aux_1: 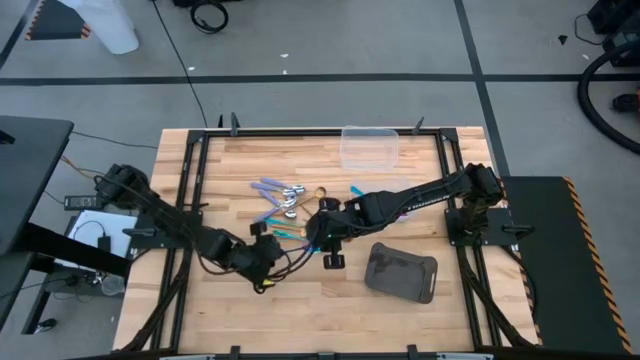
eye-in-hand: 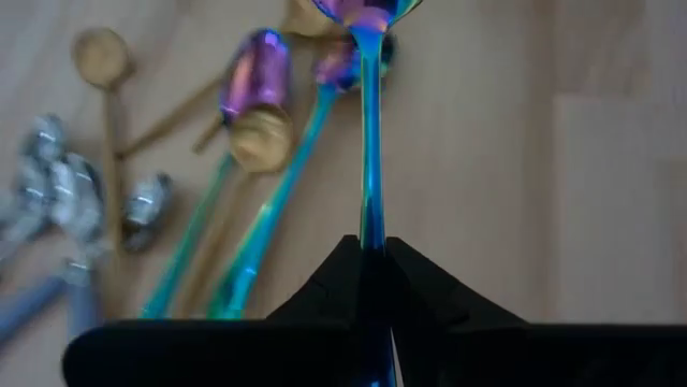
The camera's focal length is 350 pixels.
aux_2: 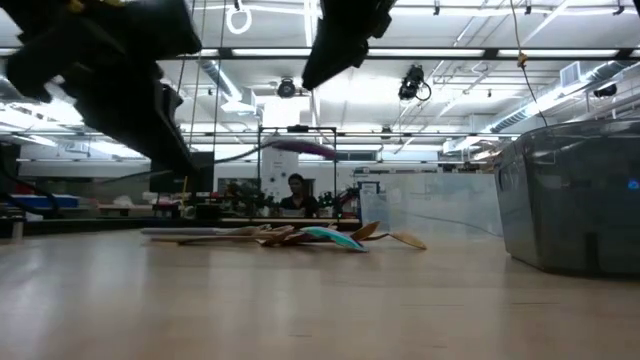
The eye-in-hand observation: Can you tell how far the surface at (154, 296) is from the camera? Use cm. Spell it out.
nineteen centimetres
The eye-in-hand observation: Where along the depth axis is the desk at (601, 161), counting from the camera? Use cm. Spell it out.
eighteen centimetres
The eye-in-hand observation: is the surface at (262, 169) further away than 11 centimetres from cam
yes
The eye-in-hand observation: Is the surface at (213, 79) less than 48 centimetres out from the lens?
yes
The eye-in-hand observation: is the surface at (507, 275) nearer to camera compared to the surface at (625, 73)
yes
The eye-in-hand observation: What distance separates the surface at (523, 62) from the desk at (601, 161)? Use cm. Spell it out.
seven centimetres
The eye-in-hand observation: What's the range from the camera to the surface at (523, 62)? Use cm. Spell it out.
twenty-one centimetres
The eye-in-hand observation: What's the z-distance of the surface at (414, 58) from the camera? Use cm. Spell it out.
twenty-two centimetres
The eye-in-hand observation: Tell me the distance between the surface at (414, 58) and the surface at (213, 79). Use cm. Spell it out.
fourteen centimetres
